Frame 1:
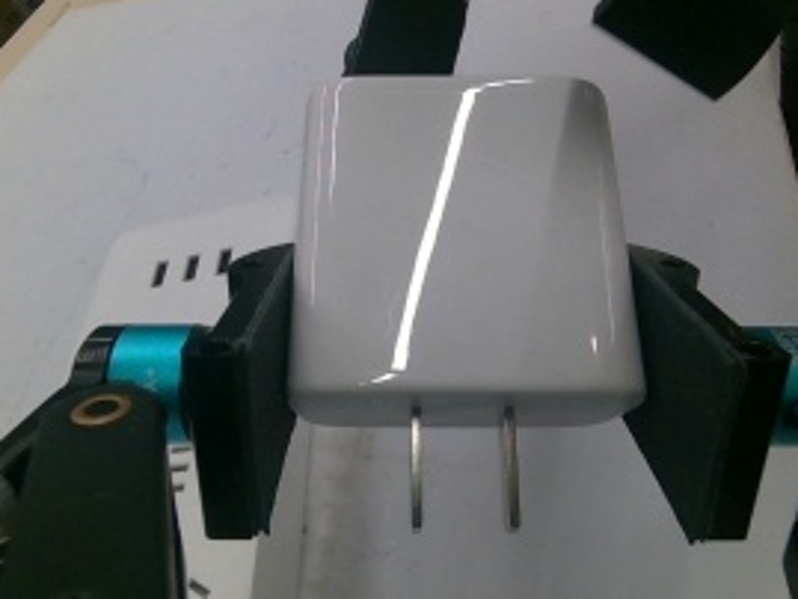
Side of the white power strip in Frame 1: left.
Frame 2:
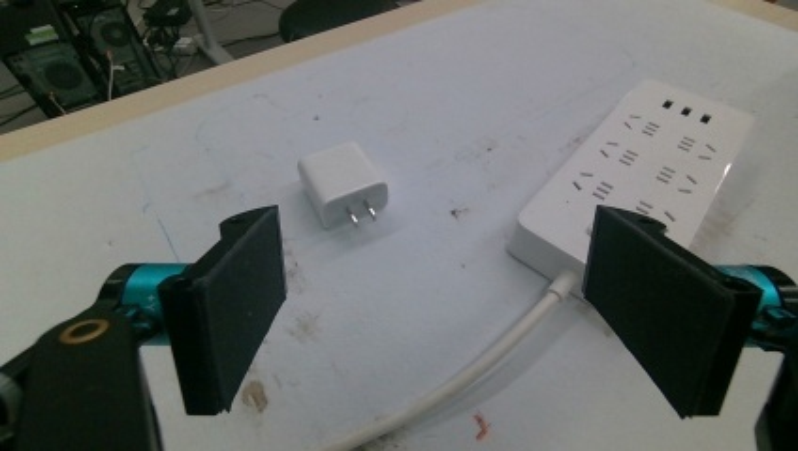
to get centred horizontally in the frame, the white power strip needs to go left.
